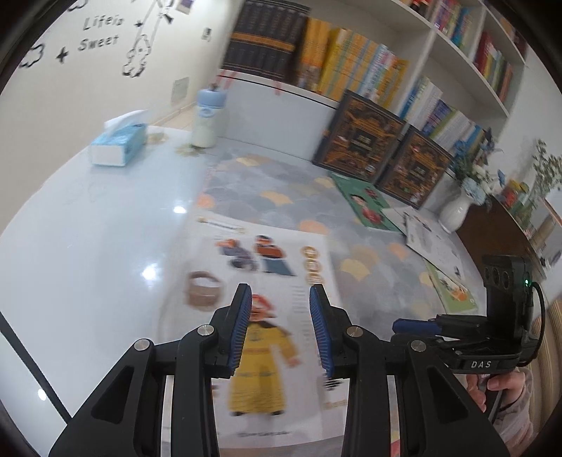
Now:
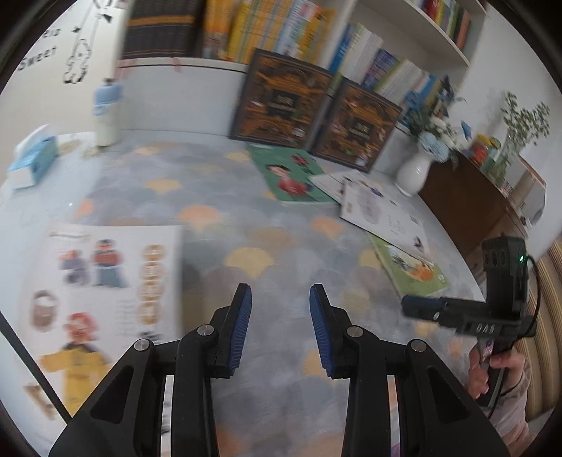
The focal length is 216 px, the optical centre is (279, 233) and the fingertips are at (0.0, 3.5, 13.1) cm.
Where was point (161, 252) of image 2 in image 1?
[315, 253]
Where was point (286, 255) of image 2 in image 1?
[376, 268]
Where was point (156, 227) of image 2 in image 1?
[305, 233]
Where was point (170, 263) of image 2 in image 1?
[325, 262]
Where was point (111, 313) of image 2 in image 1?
[285, 296]
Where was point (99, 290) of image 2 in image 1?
[268, 276]
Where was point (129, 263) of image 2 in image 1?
[291, 257]
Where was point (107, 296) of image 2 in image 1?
[278, 282]
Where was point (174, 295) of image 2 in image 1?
[334, 286]
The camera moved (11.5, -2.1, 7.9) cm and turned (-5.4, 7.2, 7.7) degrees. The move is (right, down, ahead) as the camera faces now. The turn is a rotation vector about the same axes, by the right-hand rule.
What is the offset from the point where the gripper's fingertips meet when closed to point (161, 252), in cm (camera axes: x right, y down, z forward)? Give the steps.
In image 1: (315, 253)
Lens distortion: too large to triangulate
Depth: about 16.8 cm
Right of the camera: about -10.2 cm
Down from the camera: about 1.6 cm
Offset = (right, down, depth) - fingertips = (-10.2, 1.6, 16.8) - (0.0, 3.5, 13.1) = (-10.2, -1.9, 3.7) cm
Would the fingertips close on that exact spot? no
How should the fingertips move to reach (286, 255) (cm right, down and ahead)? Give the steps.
In image 1: (376, 268)
Lens distortion: too large to triangulate
Depth: about 27.4 cm
Right of the camera = (x - centre x) * depth / focal length = (286 - 279) * 27.4 / 216 = 0.9 cm
Down from the camera = (y - centre y) * depth / focal length = (255 - 233) * 27.4 / 216 = 2.8 cm
Offset = (right, down, depth) - fingertips = (0.9, 2.8, 27.4) - (0.0, 3.5, 13.1) = (0.9, -0.7, 14.3) cm
Would the fingertips close on that exact spot? no
